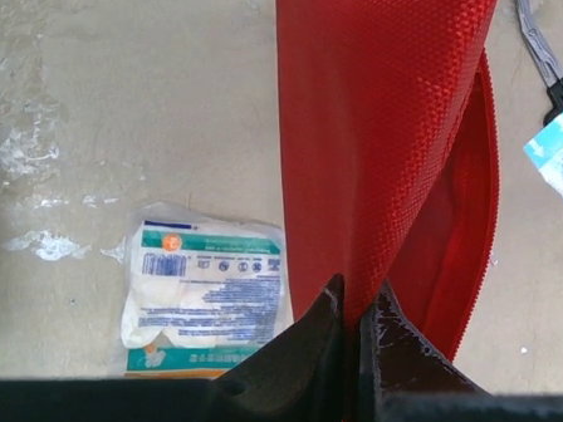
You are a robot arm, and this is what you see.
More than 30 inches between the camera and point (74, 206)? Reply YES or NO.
NO
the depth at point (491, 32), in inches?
14.7
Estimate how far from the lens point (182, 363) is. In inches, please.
13.2
